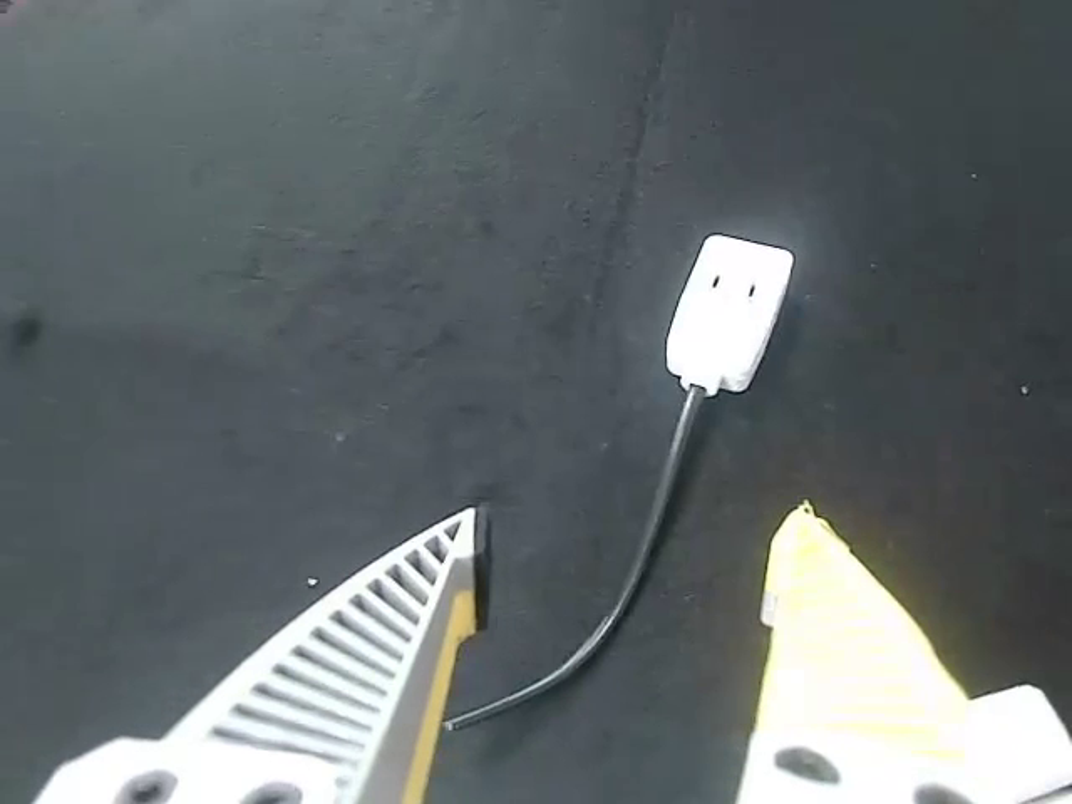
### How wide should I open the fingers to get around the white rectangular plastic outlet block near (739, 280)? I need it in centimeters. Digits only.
3.0

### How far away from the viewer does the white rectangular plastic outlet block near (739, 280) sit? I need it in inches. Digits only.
9.5

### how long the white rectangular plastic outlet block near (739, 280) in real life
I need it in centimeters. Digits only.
5.0

